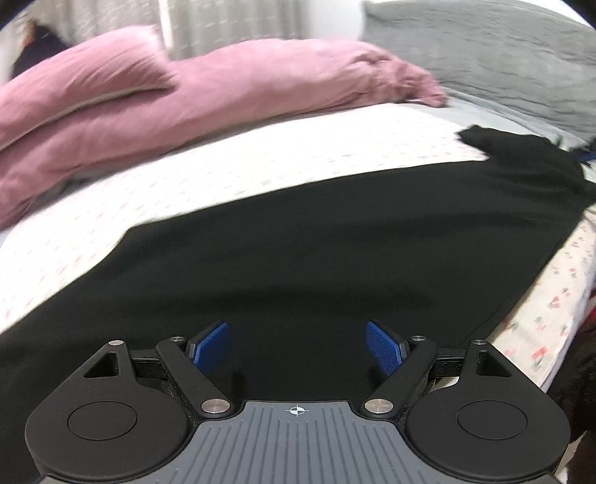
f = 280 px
When the spot at column 373, row 141 and the spot at column 232, row 345 are compared by distance to the camera, the closer is the spot at column 232, row 345.
The camera's distance to the spot at column 227, row 303 is greater than its distance to the spot at column 292, row 436 by 15.7 centimeters.
Depth-wise, of the spot at column 438, row 232 and the spot at column 238, row 448, the nearer is the spot at column 238, row 448.
Relative to the camera, the spot at column 255, row 330 sits at a depth of 19.2 centimeters.
